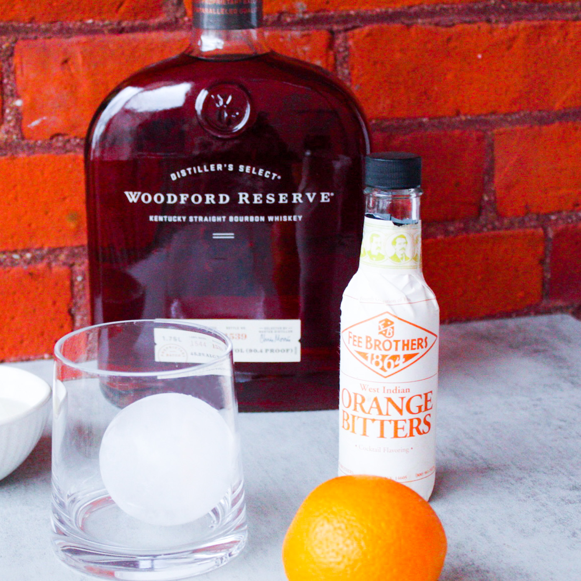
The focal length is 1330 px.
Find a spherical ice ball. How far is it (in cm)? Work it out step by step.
Pixel: (168, 459)
Edge pixels: (103, 479), (235, 438)
Apparent span = √((235 − 103)² + (479 − 438)²) = 138 px
Physical span ≈ 6.2 cm
Depth = focal length × physical span / apparent span = 1330 × 6.2 / 138 = 59.8 cm
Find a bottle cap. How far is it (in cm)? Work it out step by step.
Pixel: (393, 170)
Edge pixels: (364, 169), (419, 171)
Apparent span = √((419 − 364)² + (171 − 169)²) = 55 px
Physical span ≈ 2.5 cm
Depth = focal length × physical span / apparent span = 1330 × 2.5 / 55 = 60.5 cm
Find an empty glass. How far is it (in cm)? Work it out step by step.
Pixel: (144, 451)
Edge pixels: (142, 320), (149, 579)
Apparent span = √((149 − 142)² + (579 − 320)²) = 259 px
Physical span ≈ 11.7 cm
Depth = focal length × physical span / apparent span = 1330 × 11.7 / 259 = 60.1 cm
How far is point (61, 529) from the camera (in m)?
0.616
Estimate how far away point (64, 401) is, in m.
0.605
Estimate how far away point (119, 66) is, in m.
0.844
